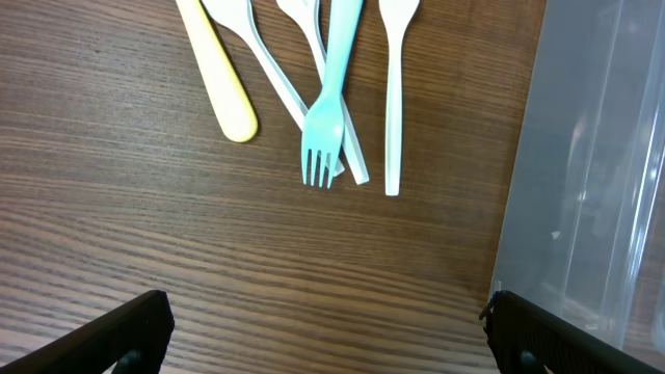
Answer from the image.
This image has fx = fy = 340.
Aiming the end effector at the blue fork requires, in the camera image, a move up.
Along the gripper's pointing direction, the blue fork lies ahead of the fingertips by 134 mm.
Relative to the jaws, the side-to-side position of the blue fork is 4 mm to the left.
